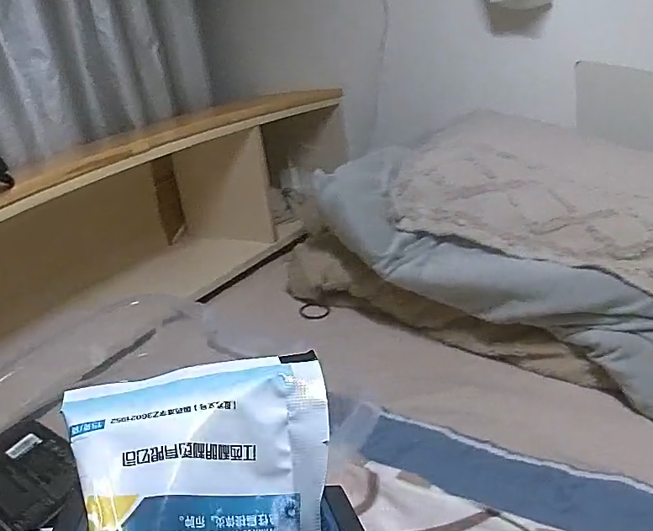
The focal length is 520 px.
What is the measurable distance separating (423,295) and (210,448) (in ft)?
2.22

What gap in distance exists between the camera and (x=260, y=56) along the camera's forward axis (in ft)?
4.25

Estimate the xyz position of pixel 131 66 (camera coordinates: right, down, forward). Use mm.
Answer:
(-405, -463, 1047)

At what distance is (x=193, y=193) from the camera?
1.12 meters

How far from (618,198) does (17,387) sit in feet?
2.62

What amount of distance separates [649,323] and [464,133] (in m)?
0.45

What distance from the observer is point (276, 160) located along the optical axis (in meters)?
1.38

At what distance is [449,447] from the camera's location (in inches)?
21.84

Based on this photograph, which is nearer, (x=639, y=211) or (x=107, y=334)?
(x=107, y=334)

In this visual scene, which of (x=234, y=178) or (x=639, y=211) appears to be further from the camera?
(x=234, y=178)

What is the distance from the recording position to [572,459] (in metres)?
0.53

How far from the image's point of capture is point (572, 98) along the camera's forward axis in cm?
96.4

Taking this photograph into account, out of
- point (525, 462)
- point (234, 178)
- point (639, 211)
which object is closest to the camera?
point (525, 462)

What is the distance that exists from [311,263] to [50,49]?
65.9cm

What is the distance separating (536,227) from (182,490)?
0.70 meters

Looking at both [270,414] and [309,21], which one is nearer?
[270,414]

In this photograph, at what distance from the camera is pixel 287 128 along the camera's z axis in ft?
4.37

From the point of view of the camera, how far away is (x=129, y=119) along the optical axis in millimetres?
1054

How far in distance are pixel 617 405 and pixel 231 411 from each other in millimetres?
675

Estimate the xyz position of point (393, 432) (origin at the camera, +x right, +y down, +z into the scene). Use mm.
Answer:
(82, 188, 576)

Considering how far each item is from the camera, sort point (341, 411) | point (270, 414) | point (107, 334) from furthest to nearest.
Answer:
point (107, 334)
point (341, 411)
point (270, 414)

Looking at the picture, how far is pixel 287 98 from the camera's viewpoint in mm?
1146

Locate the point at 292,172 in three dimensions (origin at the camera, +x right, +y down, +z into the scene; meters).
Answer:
(-0.081, -0.245, 1.351)
